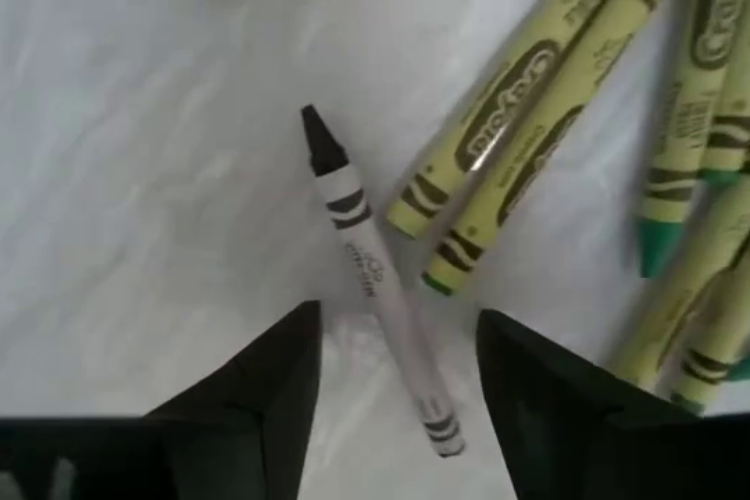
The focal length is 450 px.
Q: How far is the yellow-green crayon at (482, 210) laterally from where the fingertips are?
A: 15 mm to the right
